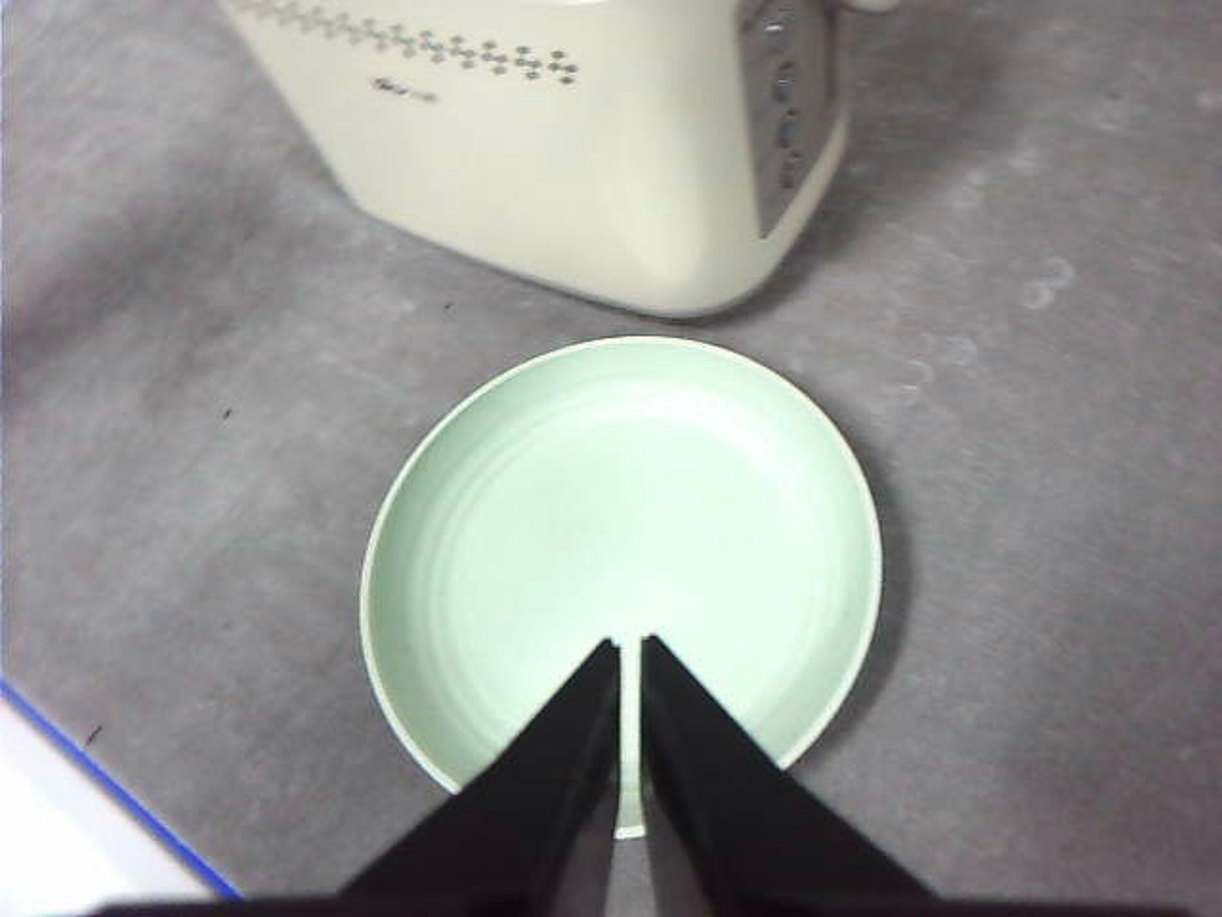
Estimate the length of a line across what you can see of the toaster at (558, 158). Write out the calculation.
Physical size ≈ 24.6 cm
Edges: (325, 158), (841, 158)
Size in pixels = 841 - 325 = 516 px
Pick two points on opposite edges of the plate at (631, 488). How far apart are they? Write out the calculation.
Physical size ≈ 19.6 cm
Edges: (379, 512), (865, 646)
Size in pixels = √((865 - 379)² + (646 - 512)²) = 504 px
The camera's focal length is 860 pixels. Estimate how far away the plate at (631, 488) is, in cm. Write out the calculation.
Distance = focal length · physical size / size in pixels = 860 · 19.6 / 504 = 33.4 cm
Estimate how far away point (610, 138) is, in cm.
30.2
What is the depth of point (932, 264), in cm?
39.3
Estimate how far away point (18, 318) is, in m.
0.507
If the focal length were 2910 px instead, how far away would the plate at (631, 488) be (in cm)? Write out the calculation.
Distance = focal length · physical size / size in pixels = 2910 · 19.6 / 504 = 113.2 cm
